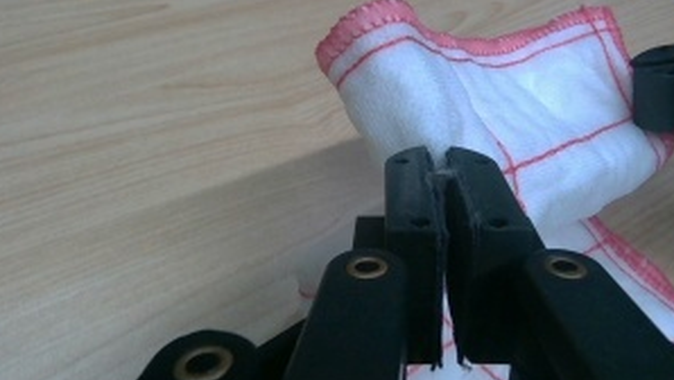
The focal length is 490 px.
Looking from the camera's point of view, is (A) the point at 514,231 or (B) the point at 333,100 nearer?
(A) the point at 514,231

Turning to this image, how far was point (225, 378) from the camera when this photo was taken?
2.30 inches

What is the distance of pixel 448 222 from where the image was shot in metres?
0.090

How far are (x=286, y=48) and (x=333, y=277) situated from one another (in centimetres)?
20.7

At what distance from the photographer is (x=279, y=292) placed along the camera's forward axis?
0.177m

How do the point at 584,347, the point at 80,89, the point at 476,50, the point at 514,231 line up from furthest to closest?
the point at 80,89
the point at 476,50
the point at 514,231
the point at 584,347

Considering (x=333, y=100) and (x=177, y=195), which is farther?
(x=333, y=100)

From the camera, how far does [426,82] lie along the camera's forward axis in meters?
0.099

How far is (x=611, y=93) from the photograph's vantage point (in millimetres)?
162

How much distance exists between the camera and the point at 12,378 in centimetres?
15.1

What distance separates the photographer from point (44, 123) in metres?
0.207

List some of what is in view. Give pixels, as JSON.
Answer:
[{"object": "cloth", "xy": [455, 91]}]

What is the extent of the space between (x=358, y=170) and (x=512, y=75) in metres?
0.082

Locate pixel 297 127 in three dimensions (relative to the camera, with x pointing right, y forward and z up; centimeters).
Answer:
(-1.7, 22.6, 2.8)

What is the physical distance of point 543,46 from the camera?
0.532ft

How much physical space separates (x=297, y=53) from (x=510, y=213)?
20.0 cm

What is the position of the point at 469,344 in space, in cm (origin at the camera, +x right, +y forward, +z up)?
(2.1, 7.8, -2.5)
